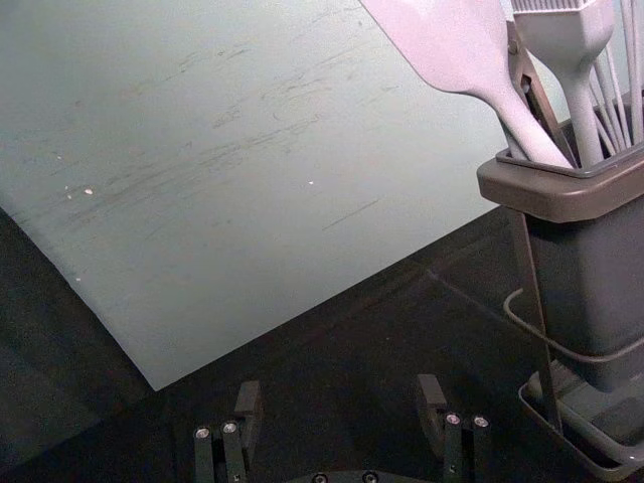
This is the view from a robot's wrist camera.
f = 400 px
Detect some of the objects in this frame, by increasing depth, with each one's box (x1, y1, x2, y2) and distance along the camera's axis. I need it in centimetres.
1. pink spatula: [361, 0, 572, 168]; 16.5 cm
2. brown tongs: [507, 21, 579, 167]; 18.1 cm

